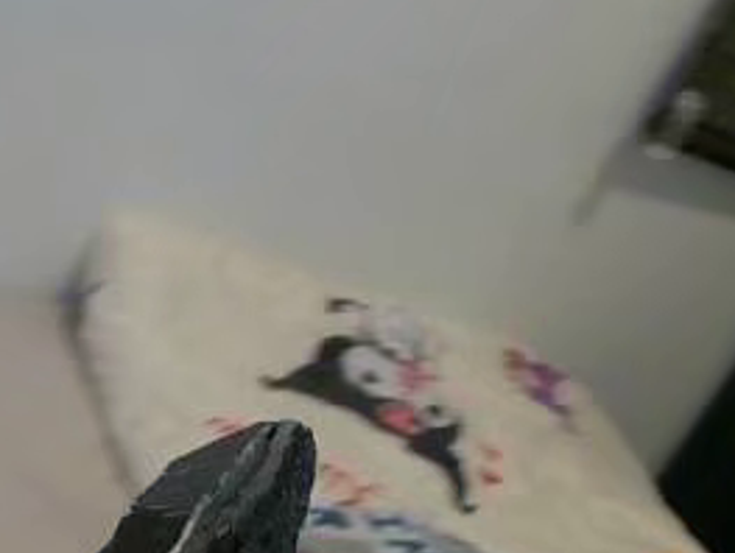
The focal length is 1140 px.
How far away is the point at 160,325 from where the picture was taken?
37.27 inches

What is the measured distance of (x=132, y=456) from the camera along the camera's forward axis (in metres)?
0.837

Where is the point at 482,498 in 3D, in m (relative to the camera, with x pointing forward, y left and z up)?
(0.992, -0.100, -0.194)

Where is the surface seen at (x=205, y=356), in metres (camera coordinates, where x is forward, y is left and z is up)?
(0.950, 0.134, -0.066)

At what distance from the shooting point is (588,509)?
42.28 inches

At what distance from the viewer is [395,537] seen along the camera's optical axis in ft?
2.851

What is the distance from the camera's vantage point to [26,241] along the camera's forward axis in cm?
95.2

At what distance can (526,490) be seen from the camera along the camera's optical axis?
104.2cm

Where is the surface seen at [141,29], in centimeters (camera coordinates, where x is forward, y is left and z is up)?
(89.0, 17.5, 19.2)

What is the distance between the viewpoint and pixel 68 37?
87.1 centimetres

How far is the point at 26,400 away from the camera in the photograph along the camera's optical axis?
0.862 metres

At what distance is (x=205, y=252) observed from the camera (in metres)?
1.030
